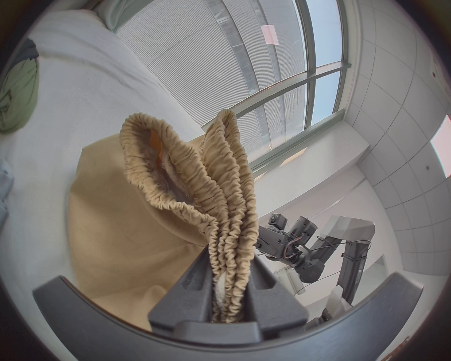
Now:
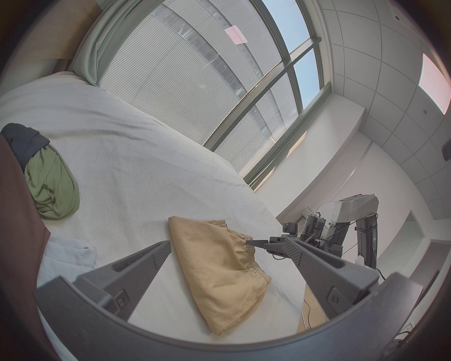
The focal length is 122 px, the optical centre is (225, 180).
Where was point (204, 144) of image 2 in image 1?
[201, 126]
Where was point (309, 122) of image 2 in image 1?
[311, 140]
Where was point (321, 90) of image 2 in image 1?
[333, 114]
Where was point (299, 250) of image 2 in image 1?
on the gripper
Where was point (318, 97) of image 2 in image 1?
[328, 119]
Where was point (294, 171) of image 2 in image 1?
[282, 182]
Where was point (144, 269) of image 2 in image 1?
on the gripper
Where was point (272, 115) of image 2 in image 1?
[278, 121]
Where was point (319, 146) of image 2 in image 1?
[314, 166]
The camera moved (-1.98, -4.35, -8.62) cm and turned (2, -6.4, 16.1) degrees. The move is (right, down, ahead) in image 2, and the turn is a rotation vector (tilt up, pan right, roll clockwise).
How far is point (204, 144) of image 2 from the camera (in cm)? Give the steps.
In image 1: (201, 126)
Lens distortion: small
Corrected for the turn = (201, 126) rotated by (-2, 6.4, -16.1) degrees = (202, 139)
Shift in y = 139 - 144 = -5 px, too small to triangulate
Estimated depth ≈ 149.2 cm
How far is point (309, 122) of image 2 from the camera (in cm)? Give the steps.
In image 1: (311, 140)
Lens distortion: too large to triangulate
Estimated depth ≈ 183.1 cm
